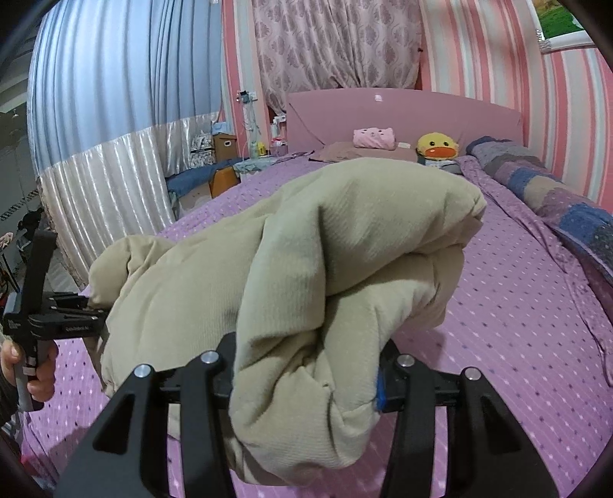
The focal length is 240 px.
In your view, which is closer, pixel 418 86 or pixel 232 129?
pixel 418 86

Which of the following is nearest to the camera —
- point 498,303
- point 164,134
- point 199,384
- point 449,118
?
point 199,384

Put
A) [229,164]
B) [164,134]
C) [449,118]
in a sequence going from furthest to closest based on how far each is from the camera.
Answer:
[229,164] → [164,134] → [449,118]

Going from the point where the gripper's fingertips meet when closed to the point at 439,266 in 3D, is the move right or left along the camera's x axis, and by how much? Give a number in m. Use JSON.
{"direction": "right", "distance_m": 0.065}

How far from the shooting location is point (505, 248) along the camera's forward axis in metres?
0.50

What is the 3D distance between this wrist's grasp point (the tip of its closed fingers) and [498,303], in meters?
0.46

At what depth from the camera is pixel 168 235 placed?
751 millimetres

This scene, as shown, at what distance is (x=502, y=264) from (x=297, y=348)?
2.061 ft

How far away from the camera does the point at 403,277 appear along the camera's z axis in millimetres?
92

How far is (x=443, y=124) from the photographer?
1280 mm

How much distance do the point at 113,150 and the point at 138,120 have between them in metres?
0.29

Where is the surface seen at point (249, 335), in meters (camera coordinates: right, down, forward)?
(-0.019, 0.029, 0.078)

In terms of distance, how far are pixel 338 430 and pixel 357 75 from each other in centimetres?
203.9

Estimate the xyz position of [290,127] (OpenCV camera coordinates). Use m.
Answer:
(-0.125, -1.066, 1.793)

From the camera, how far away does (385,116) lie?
4.721ft

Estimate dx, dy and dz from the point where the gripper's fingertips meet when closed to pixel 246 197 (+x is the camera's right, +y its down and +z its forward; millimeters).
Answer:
(-255, -276, 846)

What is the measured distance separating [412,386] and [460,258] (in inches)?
2.99

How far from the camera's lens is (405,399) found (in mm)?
61

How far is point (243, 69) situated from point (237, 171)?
1.05 m

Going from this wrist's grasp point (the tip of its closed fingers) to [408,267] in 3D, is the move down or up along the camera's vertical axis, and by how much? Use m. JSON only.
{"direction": "up", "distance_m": 0.031}

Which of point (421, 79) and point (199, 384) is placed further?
point (421, 79)

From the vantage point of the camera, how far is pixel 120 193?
1172 millimetres

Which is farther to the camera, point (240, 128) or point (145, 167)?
point (240, 128)

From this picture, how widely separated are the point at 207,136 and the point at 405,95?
170.3 cm

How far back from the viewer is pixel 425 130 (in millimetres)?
1357

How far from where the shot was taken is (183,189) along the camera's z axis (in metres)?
1.67

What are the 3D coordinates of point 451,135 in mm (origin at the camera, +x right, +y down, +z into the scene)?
(1038, -835, 1283)
